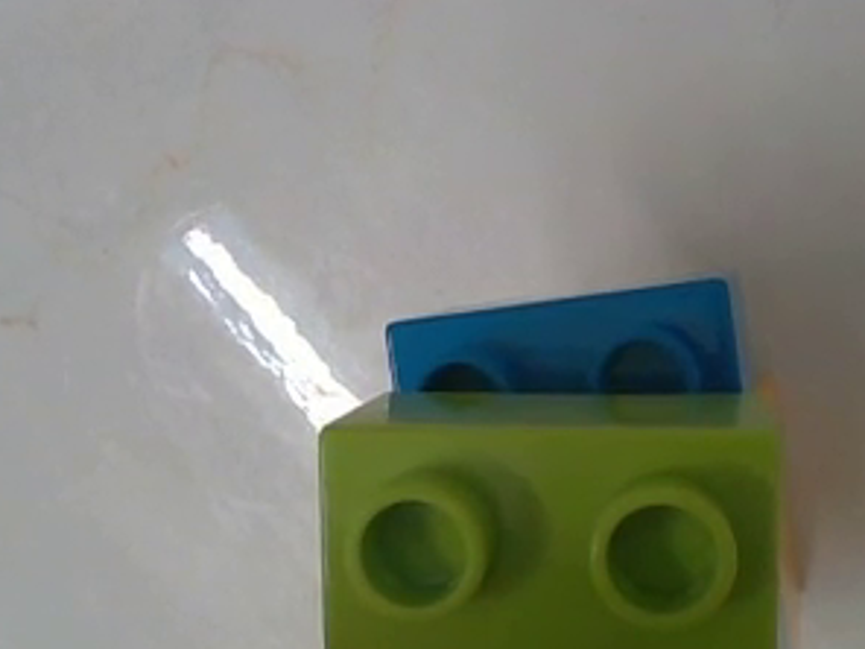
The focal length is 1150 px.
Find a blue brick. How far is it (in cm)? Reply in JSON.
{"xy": [641, 337], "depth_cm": 9.7}
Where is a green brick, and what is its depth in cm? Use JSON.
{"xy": [556, 583], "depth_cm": 7.5}
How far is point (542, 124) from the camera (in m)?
0.156
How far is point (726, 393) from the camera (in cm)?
9.5
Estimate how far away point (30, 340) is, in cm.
17.9
